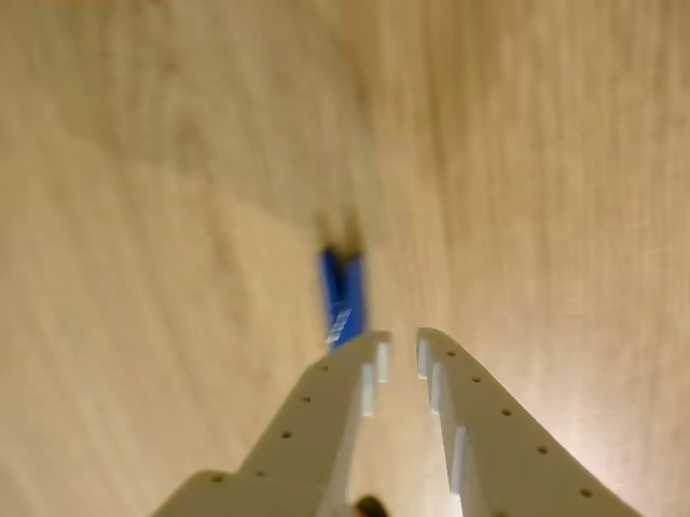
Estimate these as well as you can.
distance from camera to the peg at (342, 297)?
A. 353 mm
B. 183 mm
Answer:
B.
distance from camera to pixel (580, 163)?
A. 150 mm
B. 69 mm
C. 15 mm
D. 32 mm
Answer:
A.
With pixel (447, 77) as zero, what's the depth of pixel (615, 306)?
A. 47 mm
B. 25 mm
C. 13 mm
Answer:
B.
Pixel (584, 134) — depth?
A. 81 mm
B. 146 mm
C. 473 mm
D. 263 mm
Answer:
B.
From this vantage point, how far off is pixel (159, 173)?
A. 311 mm
B. 173 mm
Answer:
B.
